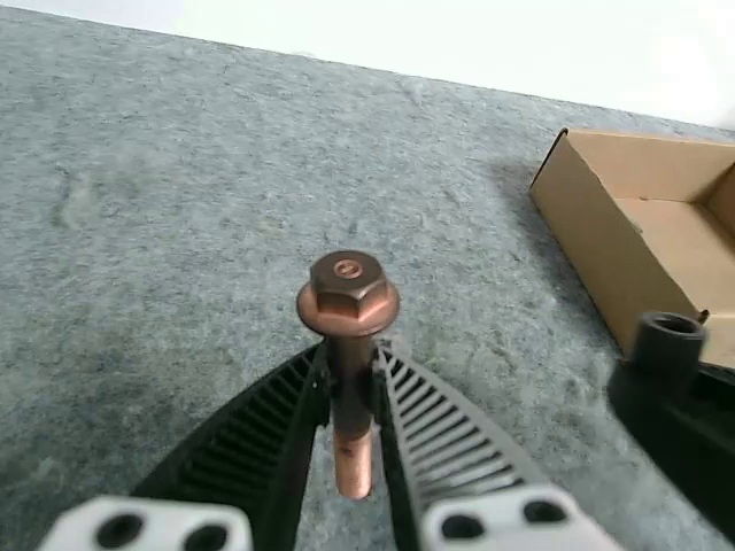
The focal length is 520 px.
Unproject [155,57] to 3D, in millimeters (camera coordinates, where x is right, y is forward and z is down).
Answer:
(-153, 377, -158)

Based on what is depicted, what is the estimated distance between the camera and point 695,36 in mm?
447

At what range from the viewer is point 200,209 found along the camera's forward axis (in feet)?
0.921

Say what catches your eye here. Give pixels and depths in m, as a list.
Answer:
- copper bolt (348, 316): 0.112 m

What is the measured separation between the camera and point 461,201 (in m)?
0.338

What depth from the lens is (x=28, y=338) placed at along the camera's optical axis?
209 mm

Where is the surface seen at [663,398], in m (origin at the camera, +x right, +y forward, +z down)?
(0.081, 0.143, 0.034)

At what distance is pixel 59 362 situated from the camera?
205mm

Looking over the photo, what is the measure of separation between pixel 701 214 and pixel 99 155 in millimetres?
414

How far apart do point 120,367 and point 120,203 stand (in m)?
0.101

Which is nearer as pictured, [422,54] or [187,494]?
[187,494]

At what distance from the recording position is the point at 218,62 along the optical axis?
0.393 meters

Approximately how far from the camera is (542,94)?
1.570ft

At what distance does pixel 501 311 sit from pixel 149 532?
0.230 m

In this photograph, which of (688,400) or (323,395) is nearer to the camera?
(323,395)

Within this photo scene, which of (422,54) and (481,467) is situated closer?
(481,467)

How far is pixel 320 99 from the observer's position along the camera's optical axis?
1.276 ft

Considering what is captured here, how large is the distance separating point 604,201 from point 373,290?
22.7 cm
